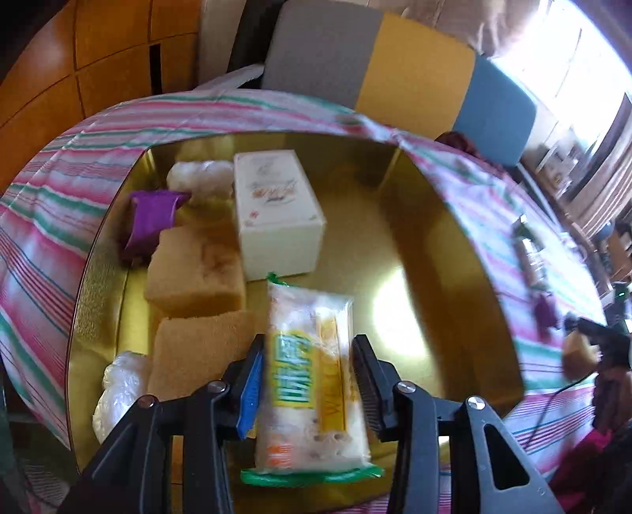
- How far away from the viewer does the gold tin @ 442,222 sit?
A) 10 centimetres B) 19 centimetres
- B
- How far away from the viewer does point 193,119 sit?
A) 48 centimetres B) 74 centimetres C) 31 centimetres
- C
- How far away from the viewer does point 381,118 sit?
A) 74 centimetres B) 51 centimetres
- A
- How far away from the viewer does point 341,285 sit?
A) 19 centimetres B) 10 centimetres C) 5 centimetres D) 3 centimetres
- A
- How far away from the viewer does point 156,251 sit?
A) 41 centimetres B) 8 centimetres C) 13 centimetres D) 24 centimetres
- C
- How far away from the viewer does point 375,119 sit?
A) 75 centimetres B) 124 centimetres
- A
